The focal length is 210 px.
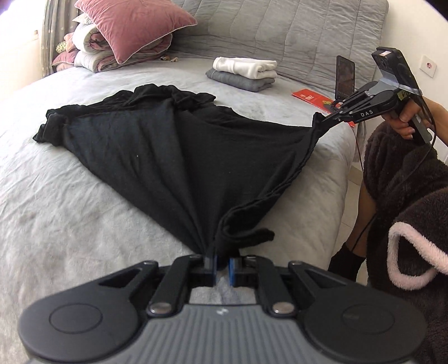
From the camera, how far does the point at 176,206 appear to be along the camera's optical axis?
0.679 feet

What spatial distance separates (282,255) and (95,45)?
3.780ft

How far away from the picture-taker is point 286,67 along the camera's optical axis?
2.525ft

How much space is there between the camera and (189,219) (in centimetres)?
19.8

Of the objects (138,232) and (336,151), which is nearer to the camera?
(138,232)

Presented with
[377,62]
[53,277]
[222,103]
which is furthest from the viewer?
[222,103]

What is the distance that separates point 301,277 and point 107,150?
0.295m

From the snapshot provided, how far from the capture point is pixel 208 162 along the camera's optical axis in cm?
27.0

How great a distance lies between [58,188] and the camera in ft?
0.682

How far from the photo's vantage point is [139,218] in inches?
7.64

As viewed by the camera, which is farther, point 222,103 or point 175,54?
point 175,54

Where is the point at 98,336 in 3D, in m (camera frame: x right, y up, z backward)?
(-0.035, -0.039, -0.041)

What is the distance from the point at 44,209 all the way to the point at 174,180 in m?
0.169

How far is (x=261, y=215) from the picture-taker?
0.189m

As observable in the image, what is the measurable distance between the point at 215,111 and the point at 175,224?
0.845 ft

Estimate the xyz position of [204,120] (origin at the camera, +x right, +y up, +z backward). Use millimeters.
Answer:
(-33, 137, -357)

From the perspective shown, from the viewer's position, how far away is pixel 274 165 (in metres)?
0.277

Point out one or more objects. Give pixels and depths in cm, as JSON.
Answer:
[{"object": "grey bed", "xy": [70, 224], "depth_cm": 17.5}, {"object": "quilted headboard", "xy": [280, 28], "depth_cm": 67.6}, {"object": "black T-shirt", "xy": [156, 146], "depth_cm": 28.6}, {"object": "upright phone", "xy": [346, 77], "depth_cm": 50.7}]
